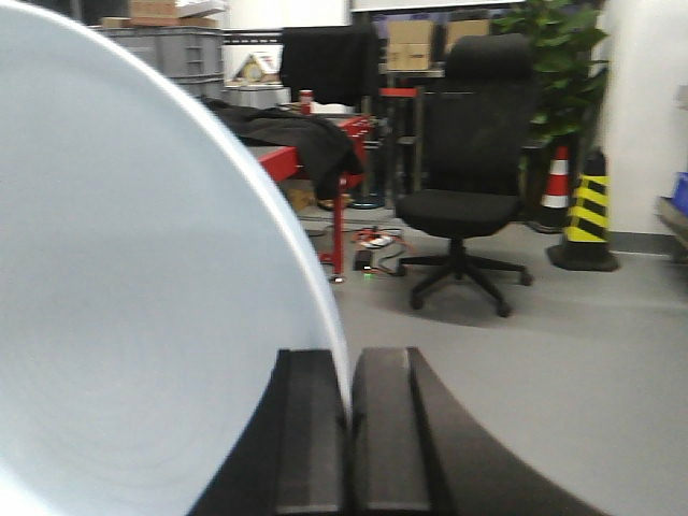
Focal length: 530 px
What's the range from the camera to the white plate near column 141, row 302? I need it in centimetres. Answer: approximately 15.0 centimetres
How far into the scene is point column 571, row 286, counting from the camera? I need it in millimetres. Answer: approximately 2551 millimetres
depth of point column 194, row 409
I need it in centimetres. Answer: approximately 14.9 centimetres
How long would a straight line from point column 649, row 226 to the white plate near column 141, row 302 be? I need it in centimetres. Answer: approximately 318.5 centimetres
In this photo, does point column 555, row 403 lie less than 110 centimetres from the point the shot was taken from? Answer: no
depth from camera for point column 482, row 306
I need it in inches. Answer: approximately 93.1 inches
